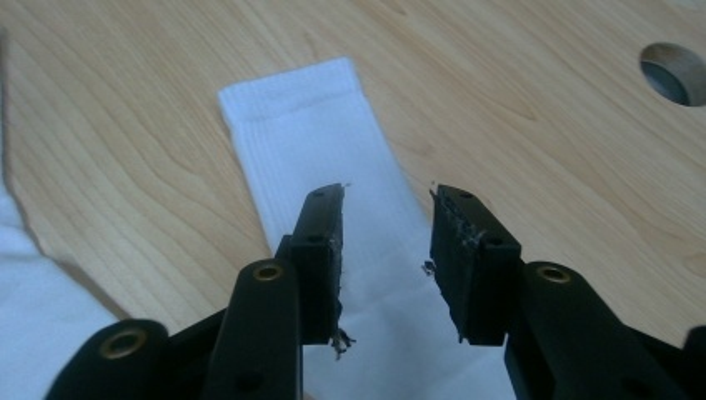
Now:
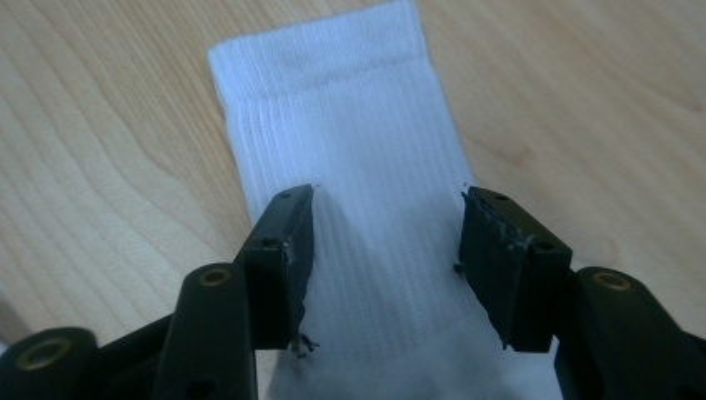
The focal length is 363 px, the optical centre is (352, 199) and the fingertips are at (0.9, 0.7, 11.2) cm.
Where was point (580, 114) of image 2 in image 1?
[462, 124]
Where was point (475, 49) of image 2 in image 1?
[392, 86]
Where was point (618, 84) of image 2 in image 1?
[484, 105]
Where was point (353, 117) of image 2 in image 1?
[316, 130]
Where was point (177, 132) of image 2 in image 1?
[194, 145]
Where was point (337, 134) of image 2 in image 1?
[306, 141]
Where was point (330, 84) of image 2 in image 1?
[300, 110]
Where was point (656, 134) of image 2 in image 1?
[511, 134]
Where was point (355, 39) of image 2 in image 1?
[314, 81]
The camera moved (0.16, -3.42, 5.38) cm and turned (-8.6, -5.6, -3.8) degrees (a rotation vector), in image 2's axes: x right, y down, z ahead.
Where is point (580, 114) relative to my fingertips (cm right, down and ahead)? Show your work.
Match in image 1: (462, 124)
Lens distortion: small
Corrected for the turn = (462, 124) rotated by (8.6, 5.6, 3.8) degrees = (515, 70)
Shift in x = 515 - 580 = -65 px
Pixels from centre = 515 - 352 = 163 px
Depth = (focal length * move right - pixels from centre * move ahead) / shift = (363 * 0.16 - 163 * 5.38) / (-65) = (58.08 - 876.94) / (-65) = -818.86 / (-65) = 12.6 cm
Right of the camera = (x - centre x) * depth / focal length = (580 - 352) * 12.6 / 363 = 7.9 cm
Down from the camera = (y - centre y) * depth / focal length = (114 - 199) * 12.6 / 363 = -3.0 cm
Offset = (right, down, depth) - fingertips = (7.9, -3.0, 12.6) - (0.9, 0.7, 11.2) = (7.0, -3.7, 1.4) cm
Between the fingers? no
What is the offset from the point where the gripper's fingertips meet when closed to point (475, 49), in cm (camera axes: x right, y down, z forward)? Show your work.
Match in image 1: (392, 86)
Lens distortion: small
Corrected for the turn = (392, 86) rotated by (8.6, 5.6, 3.8) degrees = (442, 25)
Shift in x = 442 - 475 = -33 px
Pixels from centre = 442 - 352 = 90 px
Depth = (focal length * move right - pixels from centre * move ahead) / shift = (363 * 0.16 - 90 * 5.38) / (-33) = (58.08 - 484.2) / (-33) = -426.12 / (-33) = 12.9 cm
Right of the camera = (x - centre x) * depth / focal length = (475 - 352) * 12.9 / 363 = 4.4 cm
Down from the camera = (y - centre y) * depth / focal length = (49 - 199) * 12.9 / 363 = -5.3 cm
Offset = (right, down, depth) - fingertips = (4.4, -5.3, 12.9) - (0.9, 0.7, 11.2) = (3.5, -6.0, 1.7) cm
Between the fingers? no
